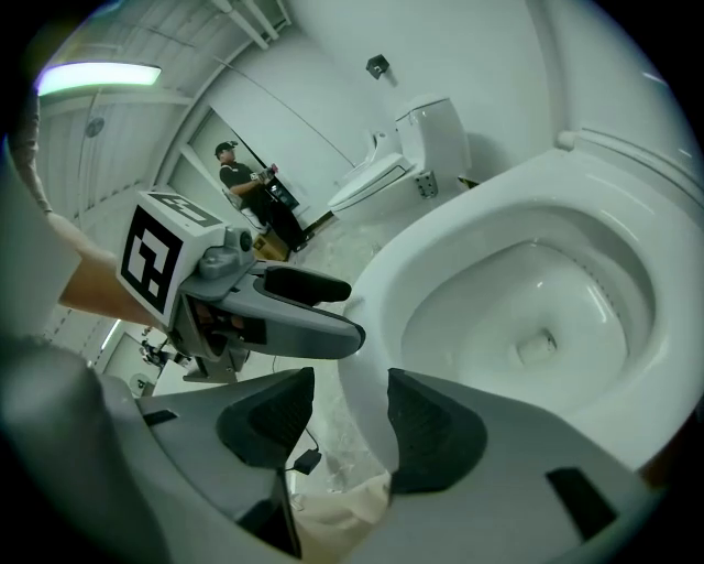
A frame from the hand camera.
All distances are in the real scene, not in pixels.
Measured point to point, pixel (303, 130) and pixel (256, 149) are 69.7 centimeters apart.
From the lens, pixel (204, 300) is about 7.5 centimeters away.
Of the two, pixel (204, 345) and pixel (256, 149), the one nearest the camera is pixel (204, 345).
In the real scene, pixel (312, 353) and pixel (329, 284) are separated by 9.4 centimeters, point to point.
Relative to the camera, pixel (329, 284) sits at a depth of 18.4 centimeters.
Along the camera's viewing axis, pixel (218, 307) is 8.0 centimeters out.
